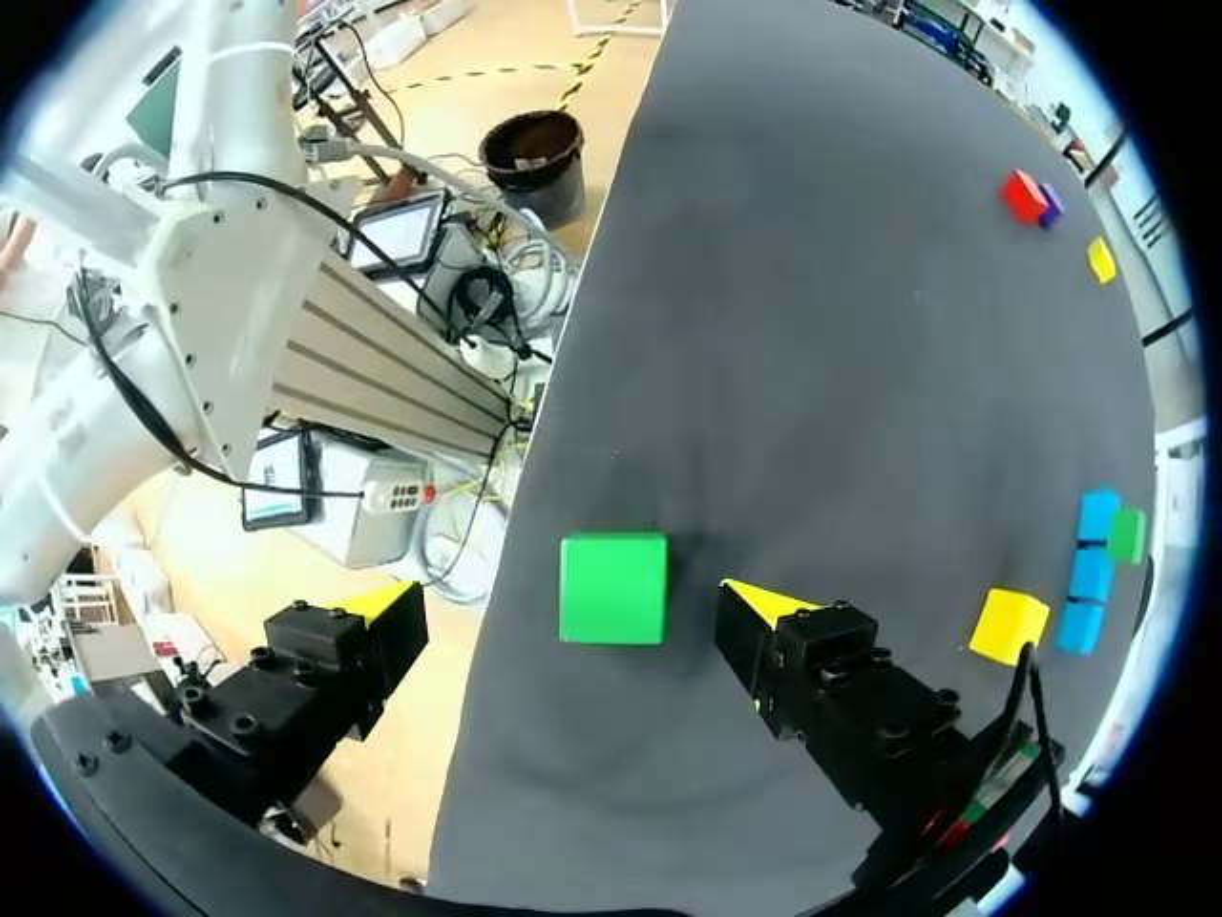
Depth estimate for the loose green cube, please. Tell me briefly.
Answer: 4.0 inches, roughly.
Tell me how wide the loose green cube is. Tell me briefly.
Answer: Looks like 1.1 inches.
